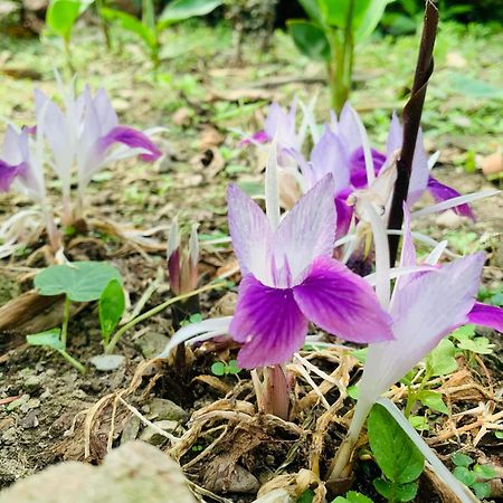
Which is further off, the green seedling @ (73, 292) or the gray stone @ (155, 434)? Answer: the green seedling
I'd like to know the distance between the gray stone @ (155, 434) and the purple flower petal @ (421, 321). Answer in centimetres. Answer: 10 centimetres
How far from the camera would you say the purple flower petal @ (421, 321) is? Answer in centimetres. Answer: 27 centimetres
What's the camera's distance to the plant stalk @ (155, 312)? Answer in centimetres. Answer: 39 centimetres
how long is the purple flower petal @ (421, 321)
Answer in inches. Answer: 2 inches
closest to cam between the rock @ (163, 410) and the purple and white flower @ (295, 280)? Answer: the purple and white flower
